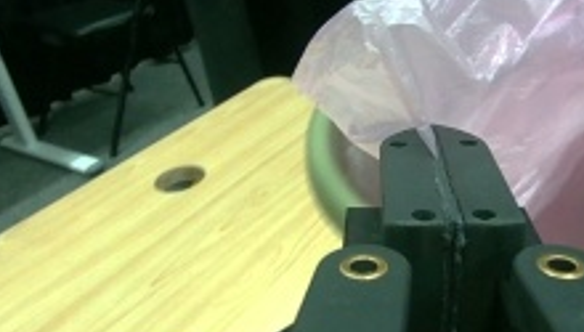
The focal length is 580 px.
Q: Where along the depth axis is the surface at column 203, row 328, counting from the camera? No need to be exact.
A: 41 cm
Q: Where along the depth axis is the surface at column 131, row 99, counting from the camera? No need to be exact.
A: 248 cm
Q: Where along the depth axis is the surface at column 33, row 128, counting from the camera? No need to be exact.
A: 235 cm
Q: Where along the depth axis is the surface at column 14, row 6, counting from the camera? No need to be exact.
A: 230 cm
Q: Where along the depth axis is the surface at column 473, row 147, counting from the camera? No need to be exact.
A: 11 cm
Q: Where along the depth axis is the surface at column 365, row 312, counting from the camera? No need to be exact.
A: 6 cm
